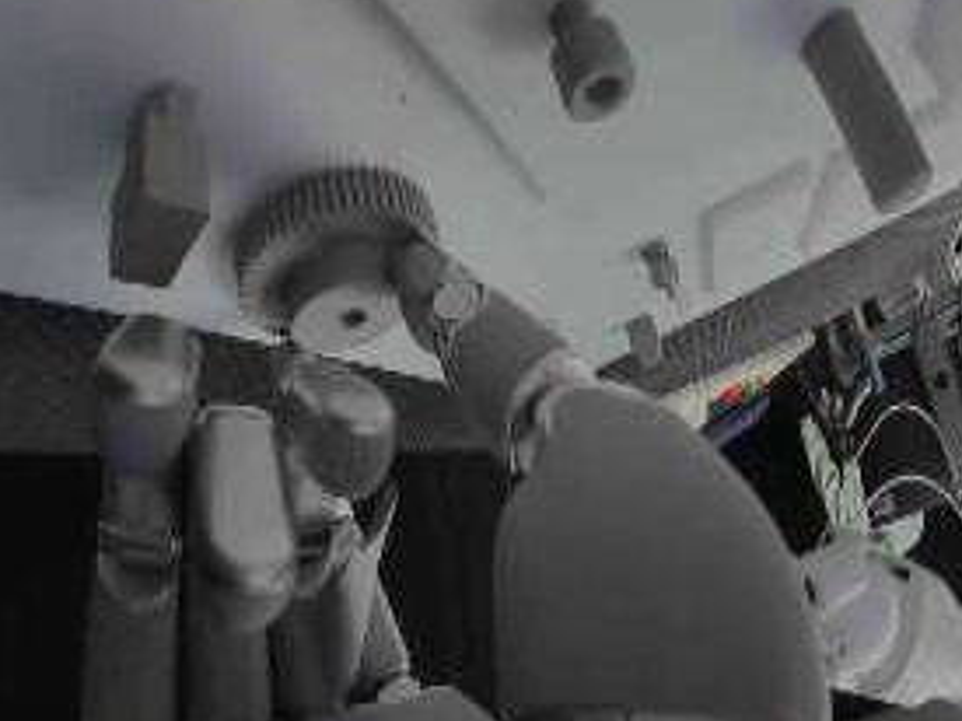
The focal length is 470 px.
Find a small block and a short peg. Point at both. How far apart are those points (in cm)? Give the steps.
Small block: at (159, 176), depth ≈ 6.6 cm
Short peg: at (589, 50), depth ≈ 6.2 cm
Difference across the image ≈ 7.0 cm
Depth difference = 6.6 - 6.2 = 0.4 cm
Straight-line distance = sqrt(difference across the image^2 + depth difference^2) = sqrt(7.0^2 + 0.4^2) = 7.0 cm
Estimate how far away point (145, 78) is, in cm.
6.9
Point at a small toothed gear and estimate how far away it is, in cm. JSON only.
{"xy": [337, 246], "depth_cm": 11.6}
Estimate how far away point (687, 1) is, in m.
0.068
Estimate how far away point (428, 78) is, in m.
0.091
